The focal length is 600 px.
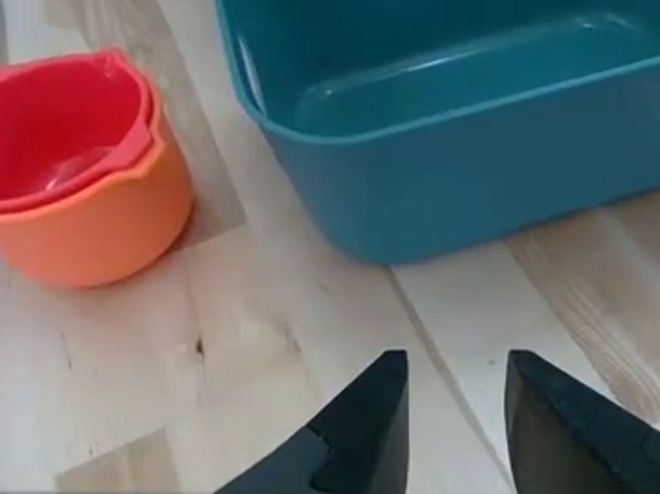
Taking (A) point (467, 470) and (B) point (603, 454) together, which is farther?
(A) point (467, 470)

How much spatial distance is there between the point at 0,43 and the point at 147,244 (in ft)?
0.731

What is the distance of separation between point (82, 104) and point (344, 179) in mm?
136

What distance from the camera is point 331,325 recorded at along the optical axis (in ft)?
0.724

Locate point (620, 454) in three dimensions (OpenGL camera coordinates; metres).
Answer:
(0.032, -0.023, -0.063)

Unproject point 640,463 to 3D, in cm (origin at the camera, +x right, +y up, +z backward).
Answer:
(3.3, -2.3, -6.1)

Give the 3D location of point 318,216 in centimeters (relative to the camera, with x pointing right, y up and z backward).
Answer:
(-0.3, 1.0, -21.3)

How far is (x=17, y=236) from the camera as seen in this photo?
0.699 ft

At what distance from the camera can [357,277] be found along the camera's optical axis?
232 millimetres

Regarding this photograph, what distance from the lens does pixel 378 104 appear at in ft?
0.939

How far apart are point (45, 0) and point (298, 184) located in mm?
297

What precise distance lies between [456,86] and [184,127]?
0.132m

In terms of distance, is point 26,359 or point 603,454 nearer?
point 603,454

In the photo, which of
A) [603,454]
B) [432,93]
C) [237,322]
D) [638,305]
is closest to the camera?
[603,454]

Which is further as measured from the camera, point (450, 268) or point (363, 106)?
point (363, 106)

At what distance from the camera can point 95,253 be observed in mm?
227

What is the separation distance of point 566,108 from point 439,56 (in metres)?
0.141

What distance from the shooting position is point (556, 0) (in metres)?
0.292

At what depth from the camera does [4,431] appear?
0.218 meters

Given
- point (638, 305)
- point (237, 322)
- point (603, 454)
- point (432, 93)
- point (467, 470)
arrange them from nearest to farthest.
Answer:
point (603, 454) < point (467, 470) < point (638, 305) < point (237, 322) < point (432, 93)

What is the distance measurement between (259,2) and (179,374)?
14.9cm

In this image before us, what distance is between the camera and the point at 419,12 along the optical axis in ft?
0.932

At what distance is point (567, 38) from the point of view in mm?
294
